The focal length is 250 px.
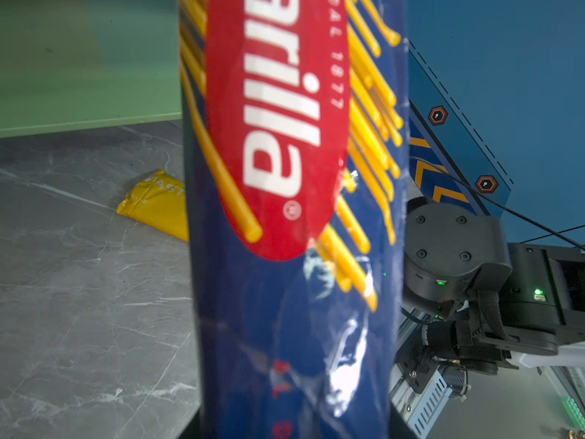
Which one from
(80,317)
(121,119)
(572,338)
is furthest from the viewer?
(80,317)

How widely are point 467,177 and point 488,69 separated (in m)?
0.225

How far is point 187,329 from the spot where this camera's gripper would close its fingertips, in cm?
30.3

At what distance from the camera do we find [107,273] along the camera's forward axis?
13.00 inches

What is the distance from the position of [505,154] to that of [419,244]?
21.33 inches

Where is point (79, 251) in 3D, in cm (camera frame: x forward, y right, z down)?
(32.7, -27.8, 3.9)

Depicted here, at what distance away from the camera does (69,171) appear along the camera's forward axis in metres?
0.353

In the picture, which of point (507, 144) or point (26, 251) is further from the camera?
point (507, 144)

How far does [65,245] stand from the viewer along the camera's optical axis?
1.059ft

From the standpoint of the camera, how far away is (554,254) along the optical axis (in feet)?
0.688

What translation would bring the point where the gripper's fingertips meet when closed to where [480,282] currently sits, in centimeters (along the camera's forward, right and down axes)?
(8.9, 14.1, -0.5)

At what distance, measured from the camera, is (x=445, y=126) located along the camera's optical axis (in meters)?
0.607

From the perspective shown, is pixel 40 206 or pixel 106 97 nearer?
pixel 106 97

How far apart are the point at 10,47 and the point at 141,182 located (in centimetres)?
17.4

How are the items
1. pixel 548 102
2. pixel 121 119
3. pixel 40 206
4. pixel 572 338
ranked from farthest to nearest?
pixel 548 102 → pixel 40 206 → pixel 121 119 → pixel 572 338

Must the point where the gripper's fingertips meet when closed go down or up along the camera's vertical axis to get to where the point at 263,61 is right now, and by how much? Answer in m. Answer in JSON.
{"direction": "up", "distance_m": 0.080}

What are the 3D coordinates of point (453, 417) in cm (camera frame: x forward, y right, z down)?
(45.5, 29.9, 34.3)

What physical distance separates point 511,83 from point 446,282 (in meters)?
0.546

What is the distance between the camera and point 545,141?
482 mm

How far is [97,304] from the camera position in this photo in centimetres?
31.6

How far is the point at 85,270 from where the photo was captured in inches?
12.70

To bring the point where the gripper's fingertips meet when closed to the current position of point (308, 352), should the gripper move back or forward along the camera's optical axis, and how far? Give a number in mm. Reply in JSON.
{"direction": "back", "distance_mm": 46}

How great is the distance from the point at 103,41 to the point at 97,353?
1.161 feet

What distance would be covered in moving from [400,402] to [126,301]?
46.0 cm

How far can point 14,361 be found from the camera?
0.273m

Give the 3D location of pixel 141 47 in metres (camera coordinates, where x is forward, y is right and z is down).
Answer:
(0.318, -0.196, -0.209)

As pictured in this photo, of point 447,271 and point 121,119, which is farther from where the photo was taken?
point 121,119
